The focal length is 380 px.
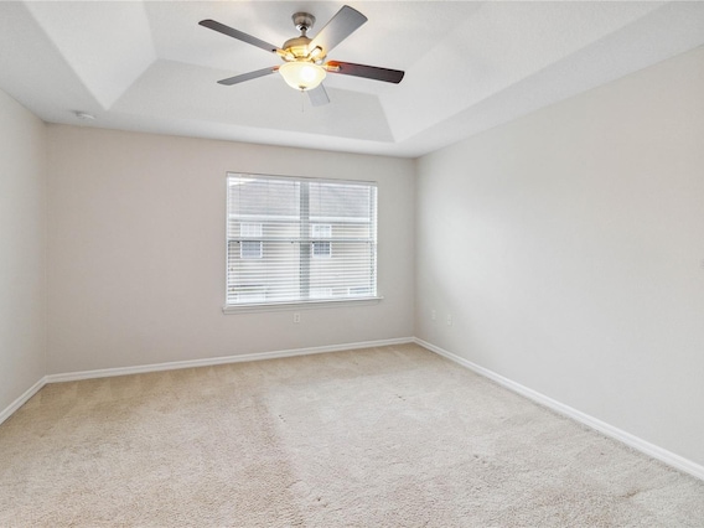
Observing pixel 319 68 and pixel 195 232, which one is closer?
pixel 319 68

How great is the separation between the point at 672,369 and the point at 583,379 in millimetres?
605

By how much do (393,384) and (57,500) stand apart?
2469mm

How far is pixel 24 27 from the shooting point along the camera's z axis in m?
1.98

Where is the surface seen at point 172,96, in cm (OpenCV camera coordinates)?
(-150, -141, 316)

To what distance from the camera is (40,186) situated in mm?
3351

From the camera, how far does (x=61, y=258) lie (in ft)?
11.6

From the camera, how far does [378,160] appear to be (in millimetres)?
4727

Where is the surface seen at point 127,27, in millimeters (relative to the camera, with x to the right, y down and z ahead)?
(-1453, -1524, 2429)

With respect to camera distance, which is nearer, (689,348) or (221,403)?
(689,348)

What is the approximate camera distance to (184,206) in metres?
3.90

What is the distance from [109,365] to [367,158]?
11.8ft

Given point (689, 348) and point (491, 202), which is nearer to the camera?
point (689, 348)

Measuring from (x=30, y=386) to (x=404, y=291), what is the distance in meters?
3.89

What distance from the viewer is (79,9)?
81.0 inches

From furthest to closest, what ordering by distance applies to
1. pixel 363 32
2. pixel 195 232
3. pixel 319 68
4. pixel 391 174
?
1. pixel 391 174
2. pixel 195 232
3. pixel 363 32
4. pixel 319 68

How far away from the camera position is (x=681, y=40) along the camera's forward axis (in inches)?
81.9

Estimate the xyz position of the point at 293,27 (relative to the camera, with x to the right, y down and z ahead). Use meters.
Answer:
(-0.40, -1.61, 2.57)

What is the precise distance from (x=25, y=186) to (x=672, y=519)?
4765 millimetres

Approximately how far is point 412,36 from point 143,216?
2959mm

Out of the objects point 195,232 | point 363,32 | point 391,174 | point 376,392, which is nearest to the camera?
point 363,32

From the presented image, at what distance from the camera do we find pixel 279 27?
8.41ft

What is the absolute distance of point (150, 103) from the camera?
10.4 ft
